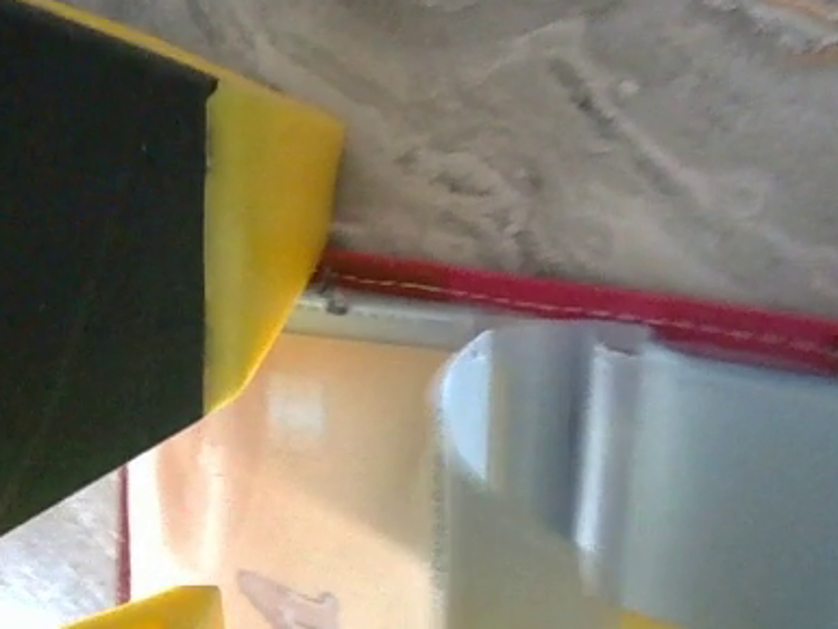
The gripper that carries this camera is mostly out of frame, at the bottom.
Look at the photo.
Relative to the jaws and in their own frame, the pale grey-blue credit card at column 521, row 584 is eighteen millimetres right, eight millimetres up and three millimetres back.
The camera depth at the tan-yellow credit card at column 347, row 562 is one hundred twenty-six millimetres.
